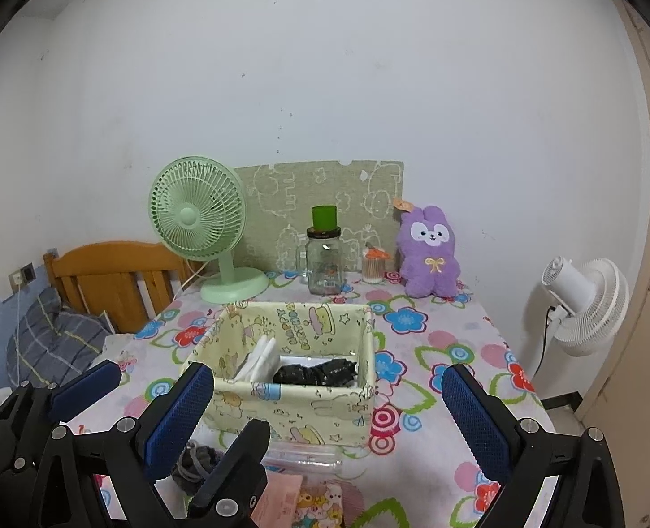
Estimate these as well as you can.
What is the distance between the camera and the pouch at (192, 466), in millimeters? 194 millimeters from the camera.
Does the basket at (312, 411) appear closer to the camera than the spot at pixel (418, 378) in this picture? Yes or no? Yes.
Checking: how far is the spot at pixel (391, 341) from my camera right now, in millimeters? About 431 millimeters from the camera.
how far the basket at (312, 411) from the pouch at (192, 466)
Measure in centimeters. Estimated: 14.0 centimeters.
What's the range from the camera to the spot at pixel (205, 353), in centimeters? Somewhere near 28.8 centimeters.
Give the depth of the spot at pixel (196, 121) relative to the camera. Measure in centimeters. The camera is 61.9 centimeters from the spot at pixel (196, 121).
